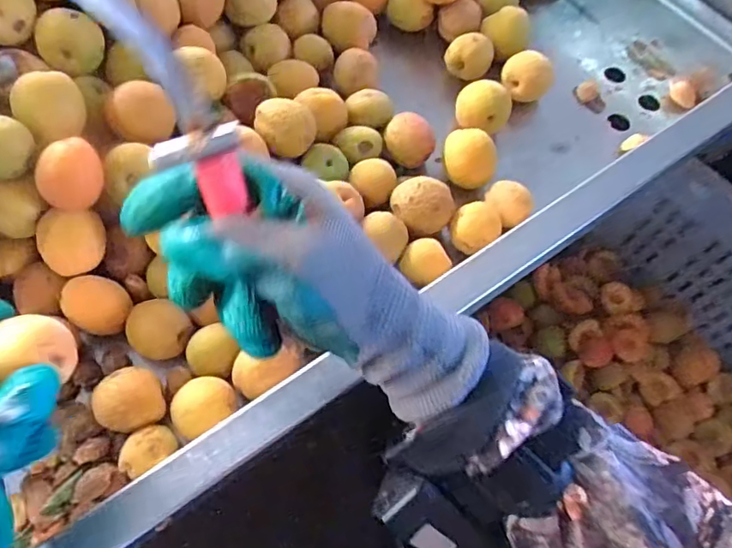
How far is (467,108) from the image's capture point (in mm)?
471

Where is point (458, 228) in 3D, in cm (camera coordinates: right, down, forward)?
(6.5, -3.3, 42.2)

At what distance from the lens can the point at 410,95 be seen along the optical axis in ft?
1.957

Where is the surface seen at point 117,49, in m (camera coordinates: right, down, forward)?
(-0.183, -0.165, 0.411)

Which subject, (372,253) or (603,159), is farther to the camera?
(603,159)

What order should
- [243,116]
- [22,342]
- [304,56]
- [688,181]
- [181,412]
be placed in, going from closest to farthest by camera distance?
[22,342] < [181,412] < [243,116] < [304,56] < [688,181]

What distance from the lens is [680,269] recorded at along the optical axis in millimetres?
718

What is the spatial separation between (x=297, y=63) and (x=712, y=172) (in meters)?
0.436

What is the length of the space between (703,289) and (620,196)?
36.6 centimetres

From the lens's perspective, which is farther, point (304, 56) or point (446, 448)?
point (304, 56)

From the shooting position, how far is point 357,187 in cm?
42.3

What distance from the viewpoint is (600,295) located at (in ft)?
2.338

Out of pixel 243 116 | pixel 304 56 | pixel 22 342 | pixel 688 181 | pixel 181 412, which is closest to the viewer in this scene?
pixel 22 342

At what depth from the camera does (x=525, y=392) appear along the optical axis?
268 millimetres

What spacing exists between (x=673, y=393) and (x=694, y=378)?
0.029 m

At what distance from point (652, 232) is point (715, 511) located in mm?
496

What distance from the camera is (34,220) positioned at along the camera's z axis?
14.15 inches

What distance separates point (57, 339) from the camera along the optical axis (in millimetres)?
254

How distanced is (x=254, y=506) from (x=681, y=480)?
0.520 meters

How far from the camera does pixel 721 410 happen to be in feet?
2.268

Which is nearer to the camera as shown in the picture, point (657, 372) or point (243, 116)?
point (243, 116)

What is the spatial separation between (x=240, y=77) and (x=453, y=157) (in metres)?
0.175

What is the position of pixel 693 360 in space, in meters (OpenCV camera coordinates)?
(0.371, 0.100, 0.689)
